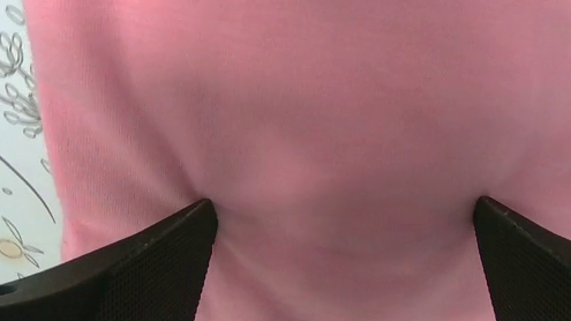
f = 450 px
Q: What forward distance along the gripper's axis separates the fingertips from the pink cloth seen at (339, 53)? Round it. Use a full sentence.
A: Counting only the direction the gripper points, the pink cloth seen at (339, 53) is ahead of the jaw tips by 2 centimeters.
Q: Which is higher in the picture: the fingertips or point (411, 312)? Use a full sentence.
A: In the picture, the fingertips appear higher than point (411, 312).
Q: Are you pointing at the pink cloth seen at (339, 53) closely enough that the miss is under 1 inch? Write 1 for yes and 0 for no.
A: 0
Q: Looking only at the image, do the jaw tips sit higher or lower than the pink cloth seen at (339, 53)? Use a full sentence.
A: In the image, the jaw tips appear lower than the pink cloth seen at (339, 53).
